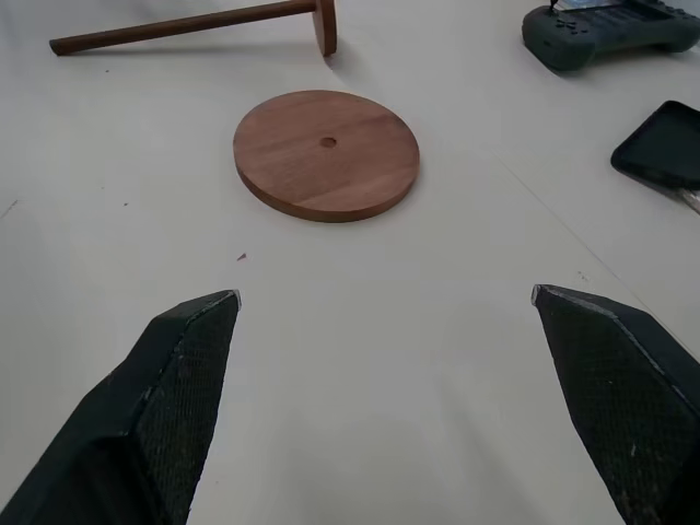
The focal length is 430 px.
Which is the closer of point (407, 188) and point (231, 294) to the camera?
point (231, 294)

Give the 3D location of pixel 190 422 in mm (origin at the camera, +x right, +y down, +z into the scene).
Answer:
(-26, 27, 73)

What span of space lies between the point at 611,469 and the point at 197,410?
7.2 cm

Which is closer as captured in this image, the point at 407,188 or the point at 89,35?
the point at 407,188

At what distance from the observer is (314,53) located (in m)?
0.398

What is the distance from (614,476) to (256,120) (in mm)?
304

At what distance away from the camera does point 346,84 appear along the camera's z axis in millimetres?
373

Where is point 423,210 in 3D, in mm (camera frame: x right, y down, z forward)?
(54, -35, 293)

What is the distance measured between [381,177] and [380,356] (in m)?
0.131

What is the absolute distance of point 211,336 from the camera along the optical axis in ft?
0.278

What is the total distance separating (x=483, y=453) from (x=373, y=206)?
0.518ft

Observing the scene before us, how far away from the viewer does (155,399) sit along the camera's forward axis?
2.39 inches

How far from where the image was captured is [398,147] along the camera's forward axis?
316 mm

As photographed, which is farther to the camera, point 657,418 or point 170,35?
point 170,35

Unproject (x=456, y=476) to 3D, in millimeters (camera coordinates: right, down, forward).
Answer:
(47, 90, 179)

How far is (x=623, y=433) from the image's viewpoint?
0.070 metres

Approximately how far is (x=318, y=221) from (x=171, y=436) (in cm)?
22.1

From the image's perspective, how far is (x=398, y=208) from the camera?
29.2 centimetres

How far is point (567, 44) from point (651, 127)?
0.110 metres

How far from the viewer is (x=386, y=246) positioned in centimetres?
27.1

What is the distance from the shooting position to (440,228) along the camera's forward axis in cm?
28.4

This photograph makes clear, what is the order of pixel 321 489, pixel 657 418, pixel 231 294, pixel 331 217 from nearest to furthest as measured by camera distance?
pixel 657 418, pixel 231 294, pixel 321 489, pixel 331 217

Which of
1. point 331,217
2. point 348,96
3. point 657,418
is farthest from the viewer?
point 348,96
